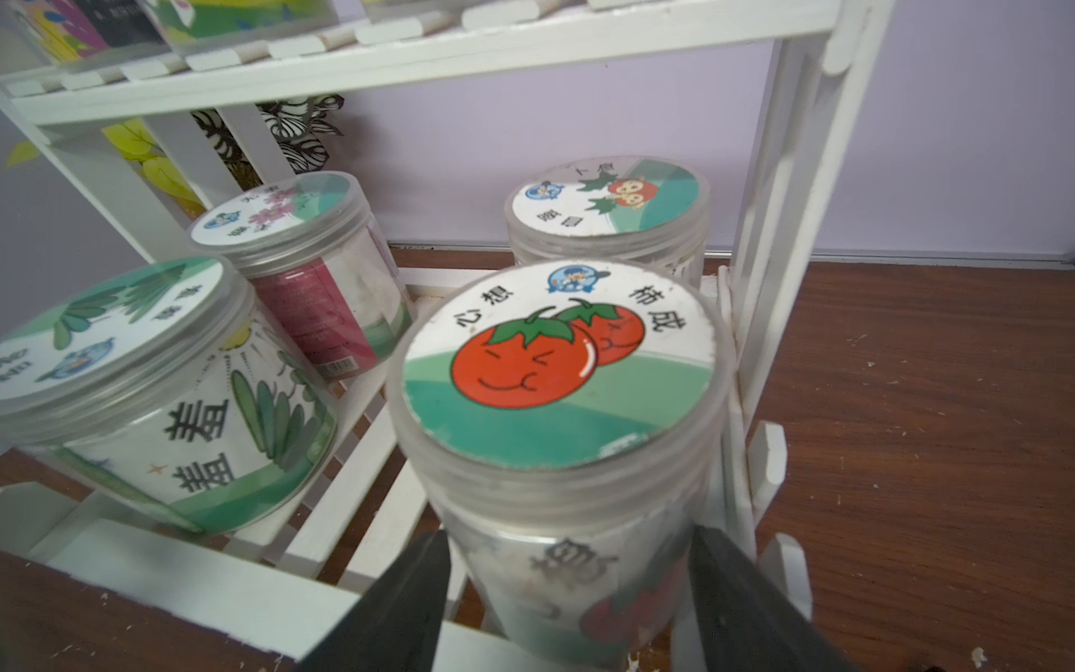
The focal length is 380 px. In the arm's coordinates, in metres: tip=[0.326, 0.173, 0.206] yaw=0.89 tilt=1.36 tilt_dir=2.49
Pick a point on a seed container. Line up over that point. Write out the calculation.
Seed container: at (559, 360)
Going straight down, the gripper lands at: (576, 556)
Gap right in the image: about 0.002 m
Gap up in the image: about 0.026 m
Image right, in the arm's axes = (cos(yaw), sin(yaw)) = (cos(0.89), sin(0.89)) = (0.629, 0.777)
Image up, in the arm's axes = (-sin(yaw), cos(yaw)) = (-0.777, 0.629)
Move = gap right * image right + gap up * image up = 0.002 * (0.629, 0.777) + 0.026 * (-0.777, 0.629) = (-0.019, 0.018) m
Target = tip + move = (0.326, 0.173) + (-0.019, 0.018) = (0.307, 0.191) m
Distance to move = sqrt((-0.019)^2 + 0.018^2) = 0.026 m
Already lined up (within 0.02 m)? 0.026 >= 0.02, so no
